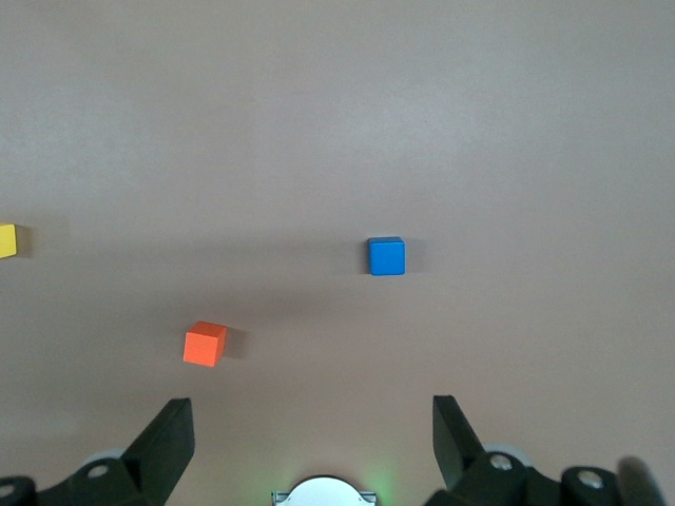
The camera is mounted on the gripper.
**Question:** How much is the width of the blue block seen at (x=387, y=250)?
1) 3.0 centimeters 2) 1.8 centimeters 3) 5.0 centimeters 4) 1.1 centimeters
**Answer:** 3

**Question:** Now find how far the yellow block seen at (x=7, y=231) is from the blue block seen at (x=387, y=250).
1) 100.1 centimeters 2) 59.3 centimeters 3) 169.0 centimeters
**Answer:** 2

